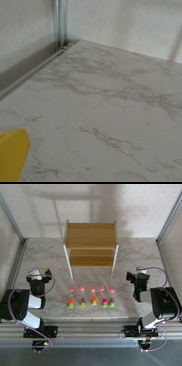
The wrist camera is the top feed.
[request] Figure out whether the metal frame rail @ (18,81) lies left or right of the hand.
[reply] left
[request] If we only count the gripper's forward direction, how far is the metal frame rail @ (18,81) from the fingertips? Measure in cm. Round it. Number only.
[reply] 23
